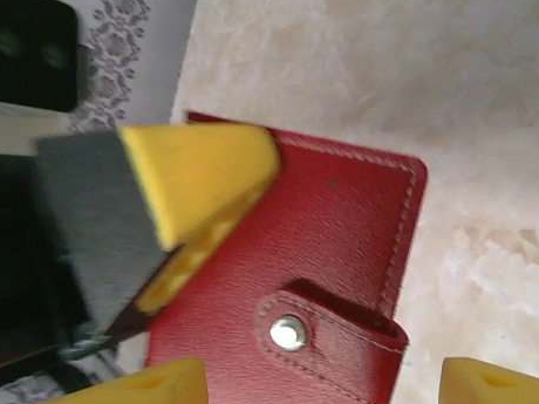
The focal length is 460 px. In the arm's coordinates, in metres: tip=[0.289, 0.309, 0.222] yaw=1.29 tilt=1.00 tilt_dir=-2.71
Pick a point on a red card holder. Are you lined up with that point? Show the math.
Red card holder: pixel (332, 272)
Spot straight below the gripper: (408, 369)
Gap right in the image ≈ -0.016 m
Gap up in the image ≈ 0.024 m
Image right, in the arm's axes = (cos(yaw), sin(yaw)) = (cos(1.29), sin(1.29)) = (0.277, 0.961)
Image up, in the arm's axes = (-sin(yaw), cos(yaw)) = (-0.961, 0.277)
Move = gap right × image right + gap up × image up = -0.016 × (0.277, 0.961) + 0.024 × (-0.961, 0.277) = (-0.027, -0.009) m
Target = tip + move = (0.289, 0.309) + (-0.027, -0.009) = (0.262, 0.300) m
Length of the move = √((-0.027)² + (-0.009)²) = 0.028 m
Lined up (within 0.02 m)? 0.028 ≥ 0.02, so no
